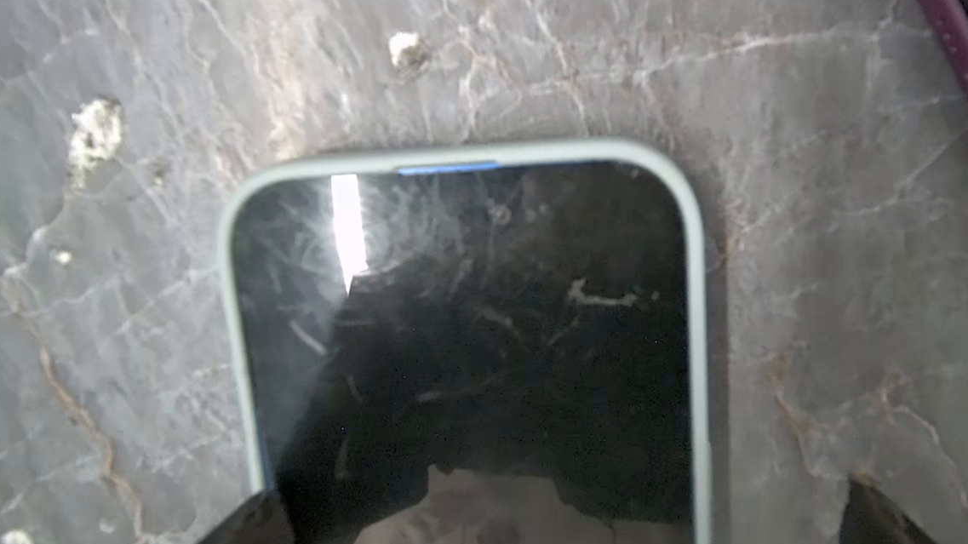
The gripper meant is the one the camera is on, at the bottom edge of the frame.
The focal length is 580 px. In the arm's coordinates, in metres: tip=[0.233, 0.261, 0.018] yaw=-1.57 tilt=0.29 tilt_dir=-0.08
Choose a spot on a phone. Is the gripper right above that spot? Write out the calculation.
Phone: at (473, 325)
Going straight down, the gripper lands at: (553, 514)
Gap right in the image ≈ -0.013 m
Gap up in the image ≈ 0.032 m
Image right, in the arm's axes = (cos(yaw), sin(yaw)) = (cos(-1.57), sin(-1.57)) = (0.001, -1.000)
Image up, in the arm's axes = (-sin(yaw), cos(yaw)) = (1.000, 0.001)
Move = gap right × image right + gap up × image up = -0.013 × (0.001, -1.000) + 0.032 × (1.000, 0.001) = (0.032, 0.013) m
Goal = tip + move = (0.233, 0.261) + (0.032, 0.013) = (0.265, 0.274) m
Distance to move = √(0.032² + 0.013²) = 0.035 m
Lined up (within 0.02 m)? 0.035 ≥ 0.02, so no
